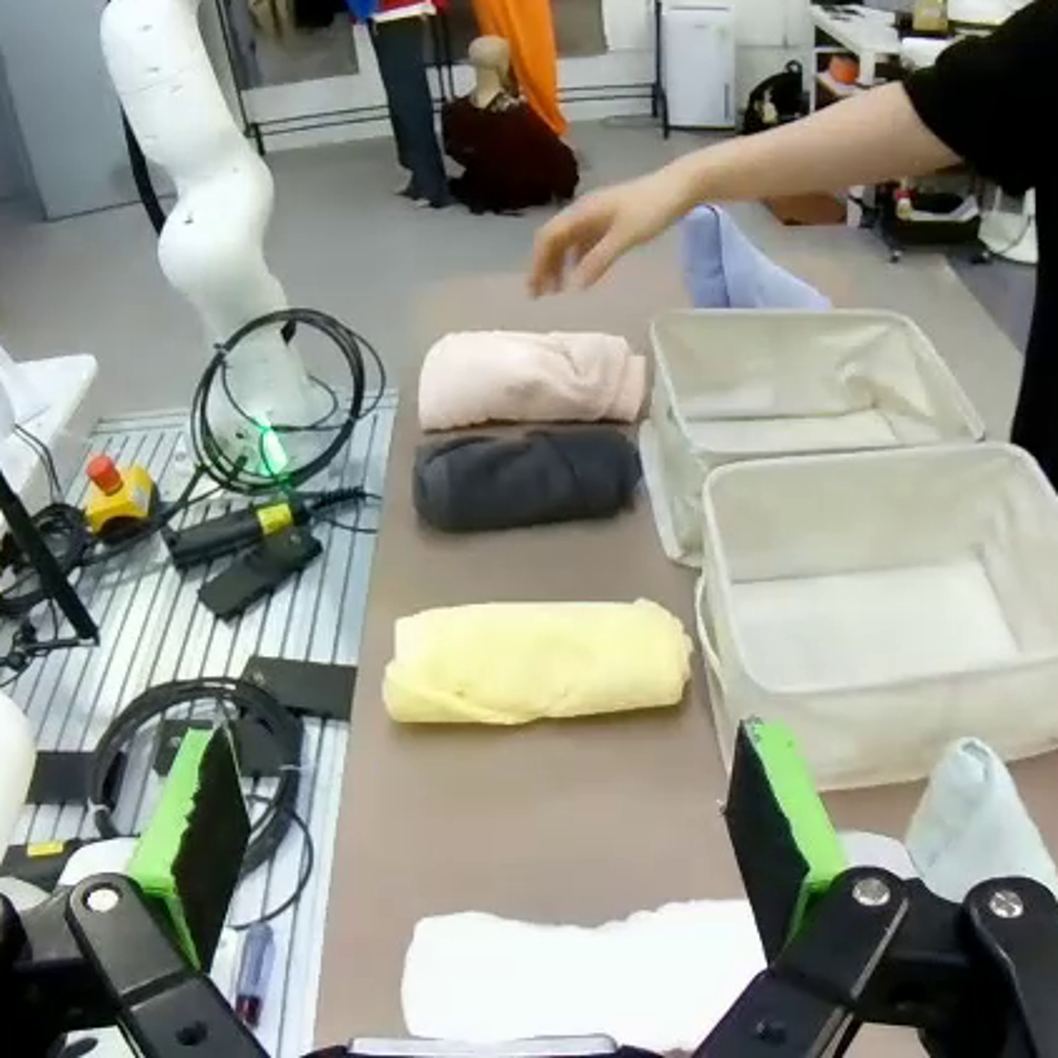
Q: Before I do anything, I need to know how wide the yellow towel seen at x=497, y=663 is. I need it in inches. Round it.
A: 3 inches
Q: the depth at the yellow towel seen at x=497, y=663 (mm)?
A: 652 millimeters
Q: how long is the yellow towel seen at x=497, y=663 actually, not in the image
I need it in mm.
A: 222 millimeters
